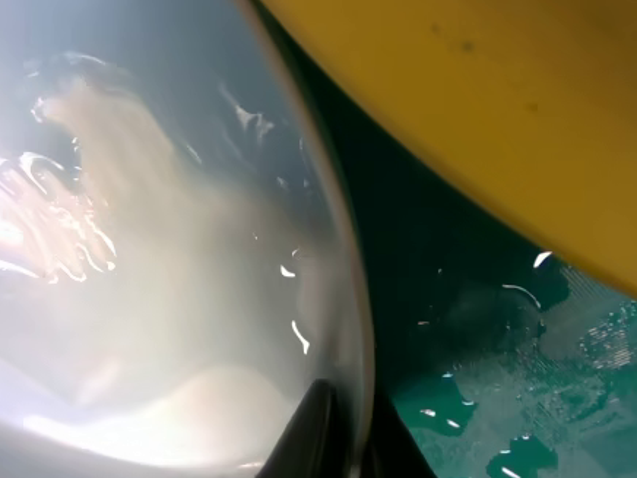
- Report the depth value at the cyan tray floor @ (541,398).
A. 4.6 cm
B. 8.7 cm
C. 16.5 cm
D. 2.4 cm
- B
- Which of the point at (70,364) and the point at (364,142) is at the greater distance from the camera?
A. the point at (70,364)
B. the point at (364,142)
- A
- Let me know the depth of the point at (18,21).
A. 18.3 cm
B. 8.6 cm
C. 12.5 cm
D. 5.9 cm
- B
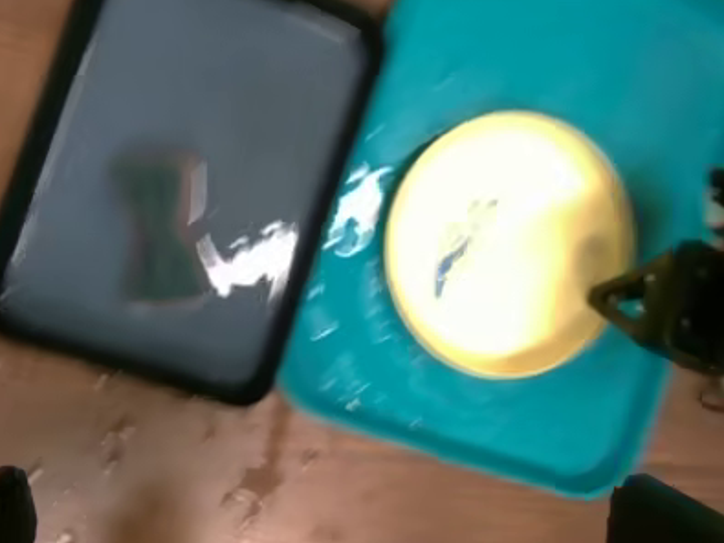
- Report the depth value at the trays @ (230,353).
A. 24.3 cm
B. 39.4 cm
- B
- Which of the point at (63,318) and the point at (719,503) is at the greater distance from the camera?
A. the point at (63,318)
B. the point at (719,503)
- B
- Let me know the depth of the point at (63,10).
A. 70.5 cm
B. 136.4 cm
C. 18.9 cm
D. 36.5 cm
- D
